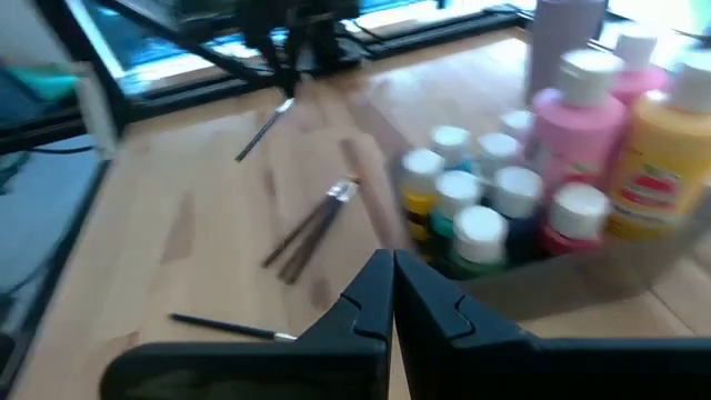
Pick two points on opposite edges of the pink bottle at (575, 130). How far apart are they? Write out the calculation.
Physical size ≈ 7.7 cm
Opposite edges: (568, 181), (588, 50)
Apparent size = √((588 - 568)² + (181 - 50)²) = 133 px
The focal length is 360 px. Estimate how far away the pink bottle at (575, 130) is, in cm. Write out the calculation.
Distance from the camera = focal length × physical size / apparent size = 360 × 7.7 / 133 = 20.8 cm
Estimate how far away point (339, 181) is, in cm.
41.6
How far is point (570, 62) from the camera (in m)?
0.20
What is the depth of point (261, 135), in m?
0.52
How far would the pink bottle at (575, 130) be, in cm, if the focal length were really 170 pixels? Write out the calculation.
Distance from the camera = focal length × physical size / apparent size = 170 × 7.7 / 133 = 9.8 cm
